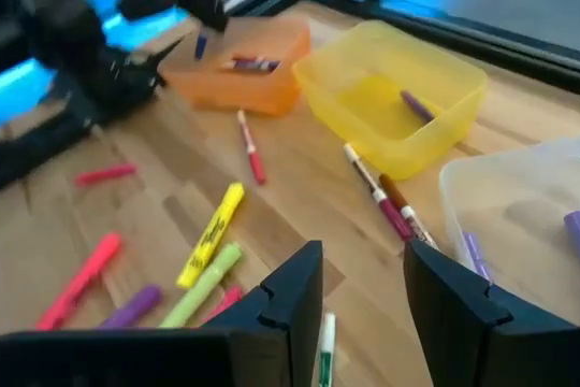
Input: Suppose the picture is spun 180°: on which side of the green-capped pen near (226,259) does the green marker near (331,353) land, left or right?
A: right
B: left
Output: B
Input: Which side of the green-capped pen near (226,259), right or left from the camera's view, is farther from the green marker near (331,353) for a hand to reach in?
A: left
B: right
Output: A
